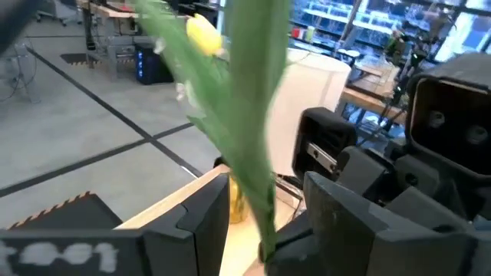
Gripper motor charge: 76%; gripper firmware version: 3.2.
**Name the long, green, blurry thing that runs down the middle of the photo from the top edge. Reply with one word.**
Stem

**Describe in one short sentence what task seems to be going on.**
A robot gripper seems to be handling a plant or an artificial flower.

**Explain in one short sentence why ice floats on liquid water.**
Ice floats because it is less dense than liquid water.

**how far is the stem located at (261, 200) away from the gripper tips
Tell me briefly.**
The stem located at (261, 200) sits 2.0 centimetres from the gripper's fingertips.

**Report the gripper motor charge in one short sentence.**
The gripper motor charge is 76%.

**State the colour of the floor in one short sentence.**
The floor is grey with dark lines across it.

